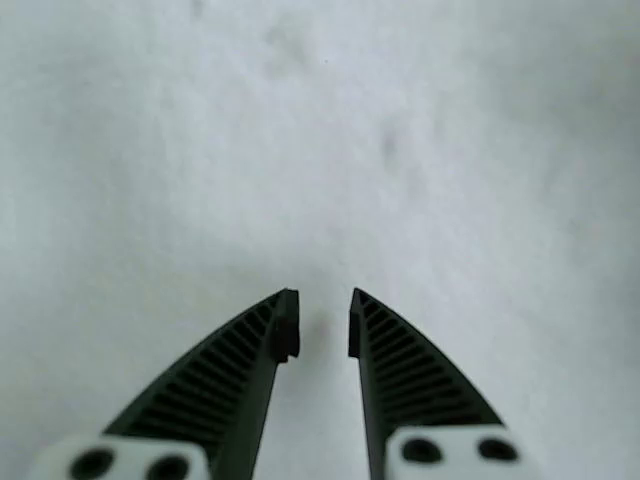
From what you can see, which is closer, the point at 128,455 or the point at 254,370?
the point at 128,455

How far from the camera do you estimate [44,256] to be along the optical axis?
0.521ft

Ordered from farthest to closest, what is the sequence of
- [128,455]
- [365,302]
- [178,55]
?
[178,55], [365,302], [128,455]

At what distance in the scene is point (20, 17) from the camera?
0.164m

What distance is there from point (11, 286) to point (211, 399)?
117 mm

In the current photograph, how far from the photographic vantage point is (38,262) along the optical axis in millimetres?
159

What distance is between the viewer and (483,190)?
0.464 feet

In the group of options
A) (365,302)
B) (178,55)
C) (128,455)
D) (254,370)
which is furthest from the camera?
(178,55)

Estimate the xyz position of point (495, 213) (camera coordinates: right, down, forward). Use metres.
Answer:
(0.054, -0.008, 0.141)

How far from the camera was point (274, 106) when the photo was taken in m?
0.151

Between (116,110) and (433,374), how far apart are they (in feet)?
0.447

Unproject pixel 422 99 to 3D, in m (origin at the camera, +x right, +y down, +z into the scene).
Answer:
(0.033, -0.045, 0.145)

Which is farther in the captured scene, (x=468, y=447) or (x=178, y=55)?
(x=178, y=55)

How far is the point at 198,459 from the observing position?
0.065 m

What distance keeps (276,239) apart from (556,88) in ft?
0.325

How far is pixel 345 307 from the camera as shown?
146 mm

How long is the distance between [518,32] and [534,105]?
23 mm

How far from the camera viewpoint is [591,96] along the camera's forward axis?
137mm

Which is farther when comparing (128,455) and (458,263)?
(458,263)

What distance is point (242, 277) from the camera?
15.1 cm

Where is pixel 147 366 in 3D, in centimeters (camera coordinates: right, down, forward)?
(-5.8, 4.3, 15.3)

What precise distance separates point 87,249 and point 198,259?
40mm

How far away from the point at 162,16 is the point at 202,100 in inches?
1.27
